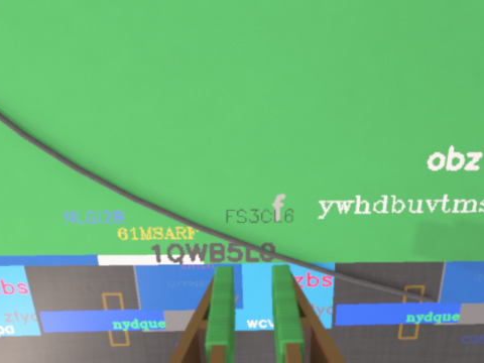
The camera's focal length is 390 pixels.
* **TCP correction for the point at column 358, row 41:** Right 5.0 cm, then up 7.7 cm.
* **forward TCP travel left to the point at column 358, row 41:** 8.4 cm.
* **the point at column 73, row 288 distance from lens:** 22.5 cm.
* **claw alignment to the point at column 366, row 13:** Right 5.3 cm, then up 8.9 cm.
